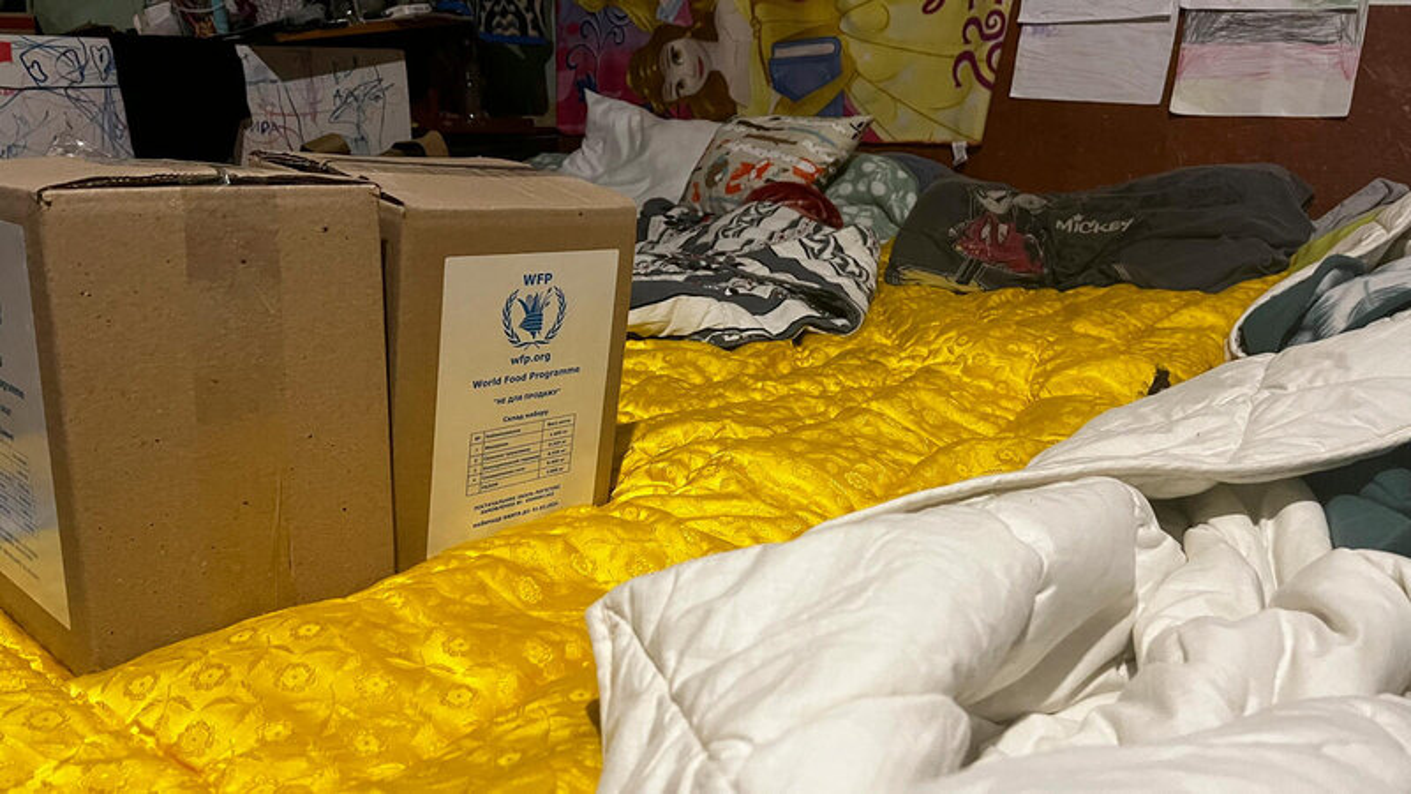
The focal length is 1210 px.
Please identify which of the large cardboard box at (496, 337) and the white pillow at (637, 150) is nearest the camera.
Answer: the large cardboard box
Please identify which of the folded clothing at (1106, 232) and pixel (530, 216) is nearest the camera.
Answer: pixel (530, 216)
Please identify which of the black and white patterned blanket at (748, 276) and the floral patterned pillow at (769, 157) is nearest the camera.
Answer: the black and white patterned blanket
Please identify which of pixel (1020, 279) and pixel (478, 404) is nearest the camera.
Answer: pixel (478, 404)
